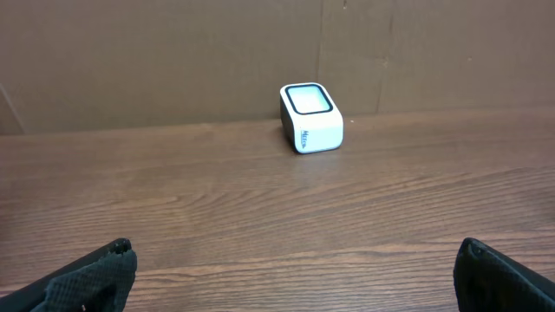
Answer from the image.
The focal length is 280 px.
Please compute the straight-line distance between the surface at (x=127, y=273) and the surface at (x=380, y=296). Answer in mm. 238 mm
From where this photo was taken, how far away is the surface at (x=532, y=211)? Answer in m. 0.357 m
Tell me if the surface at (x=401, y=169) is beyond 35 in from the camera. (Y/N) N
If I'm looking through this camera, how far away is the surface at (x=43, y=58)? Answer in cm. 53.5 cm
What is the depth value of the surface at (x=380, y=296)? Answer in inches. 10.2 in
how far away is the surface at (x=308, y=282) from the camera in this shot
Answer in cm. 27.3 cm
